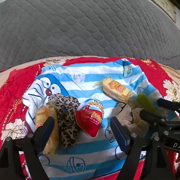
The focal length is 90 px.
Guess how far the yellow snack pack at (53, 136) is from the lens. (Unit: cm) roughly 10.9 centimetres
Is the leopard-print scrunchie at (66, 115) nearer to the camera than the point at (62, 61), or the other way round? the leopard-print scrunchie at (66, 115)
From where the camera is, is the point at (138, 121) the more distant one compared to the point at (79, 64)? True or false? false
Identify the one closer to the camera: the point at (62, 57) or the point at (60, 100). the point at (60, 100)
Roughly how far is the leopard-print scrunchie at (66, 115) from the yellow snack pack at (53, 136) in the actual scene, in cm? roughly 5.0 centimetres
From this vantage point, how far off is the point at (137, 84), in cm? roughly 22.4 centimetres
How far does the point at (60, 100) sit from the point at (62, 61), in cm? roughly 22.5 centimetres
